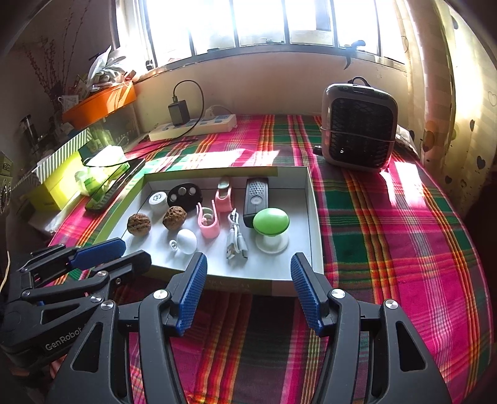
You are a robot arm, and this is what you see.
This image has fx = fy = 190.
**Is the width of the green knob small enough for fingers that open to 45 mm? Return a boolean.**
true

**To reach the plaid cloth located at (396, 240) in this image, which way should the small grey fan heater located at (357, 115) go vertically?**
down

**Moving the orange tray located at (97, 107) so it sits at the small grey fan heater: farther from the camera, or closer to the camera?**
closer

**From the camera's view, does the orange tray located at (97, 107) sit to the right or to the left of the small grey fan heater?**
left

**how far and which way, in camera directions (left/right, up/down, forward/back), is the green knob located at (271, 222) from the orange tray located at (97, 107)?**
440 mm to the right, 295 mm down and 183 mm back

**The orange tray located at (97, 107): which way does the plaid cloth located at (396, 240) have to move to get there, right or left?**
left

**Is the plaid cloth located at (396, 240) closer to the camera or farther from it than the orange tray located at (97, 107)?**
closer

